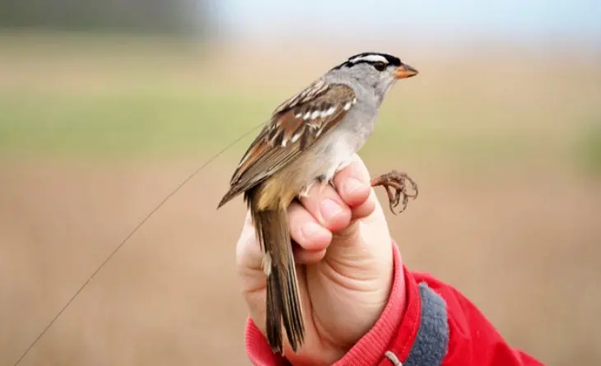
Camera-to-small sparrow near (309, 163) range in cm? Leave out the unit.
37.2

